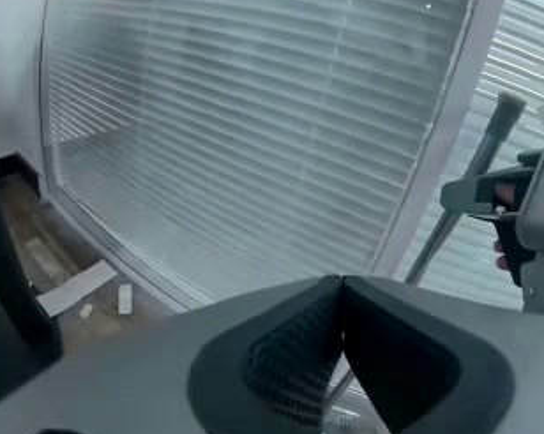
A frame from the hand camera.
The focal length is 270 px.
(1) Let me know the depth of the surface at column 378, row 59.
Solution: 281 mm
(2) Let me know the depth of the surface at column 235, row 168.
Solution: 468 mm
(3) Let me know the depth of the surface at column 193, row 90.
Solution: 441 mm
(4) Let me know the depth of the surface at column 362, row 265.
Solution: 437 mm
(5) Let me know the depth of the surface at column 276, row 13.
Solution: 314 mm
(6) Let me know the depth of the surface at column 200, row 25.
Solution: 379 mm
